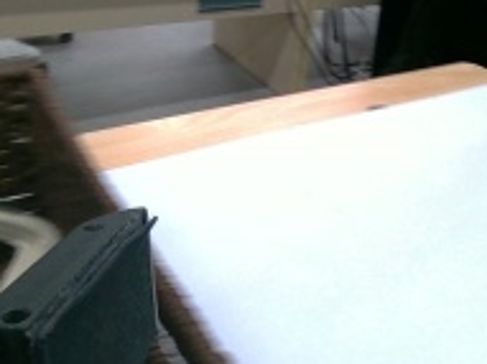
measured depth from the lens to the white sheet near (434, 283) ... 36.7 centimetres
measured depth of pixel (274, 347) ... 31.8 centimetres
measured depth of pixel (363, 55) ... 213.7 centimetres
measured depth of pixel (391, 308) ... 34.6 centimetres
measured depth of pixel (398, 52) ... 162.2 centimetres
